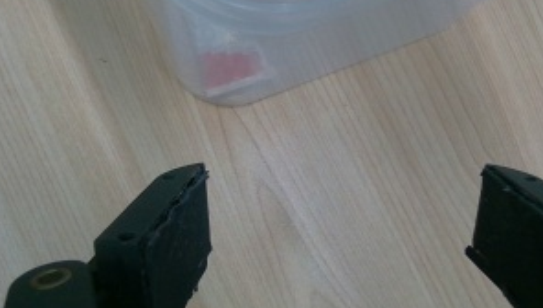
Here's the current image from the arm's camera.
the point at (430,182) z distance from camera ... 8.3 inches.
3D distance between the point at (430,182) and the point at (382,290) ... 2.5 inches.
distant one of the point at (90,206), the point at (470,275) ... The point at (470,275).
the point at (382,290) observed depth ... 7.7 inches.
